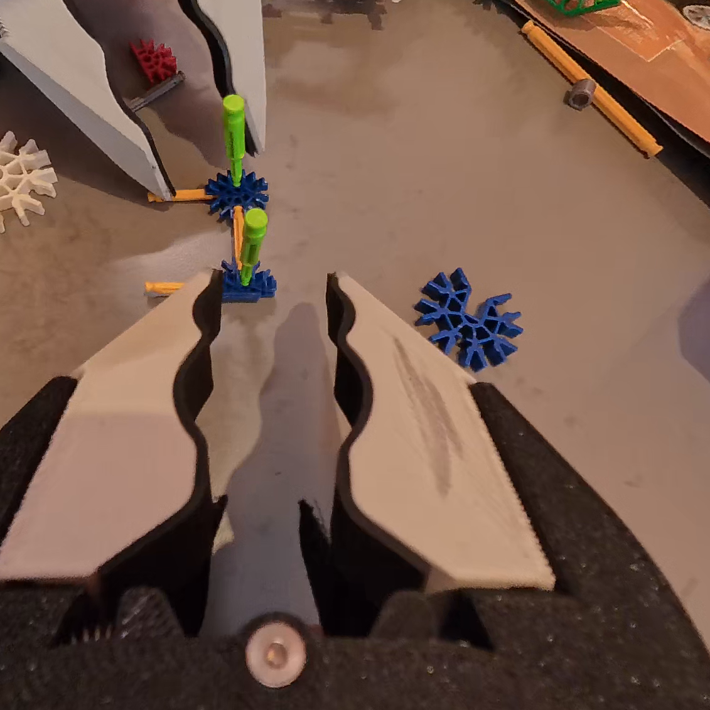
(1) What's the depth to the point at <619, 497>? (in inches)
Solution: 7.3 inches
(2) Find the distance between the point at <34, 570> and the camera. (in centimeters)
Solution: 5.8 centimeters
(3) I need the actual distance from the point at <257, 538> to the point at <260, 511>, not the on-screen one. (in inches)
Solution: 0.3 inches
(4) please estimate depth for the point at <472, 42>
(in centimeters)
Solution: 24.4 centimeters
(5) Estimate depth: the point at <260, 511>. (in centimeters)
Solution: 15.0 centimeters
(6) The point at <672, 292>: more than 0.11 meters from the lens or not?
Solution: yes
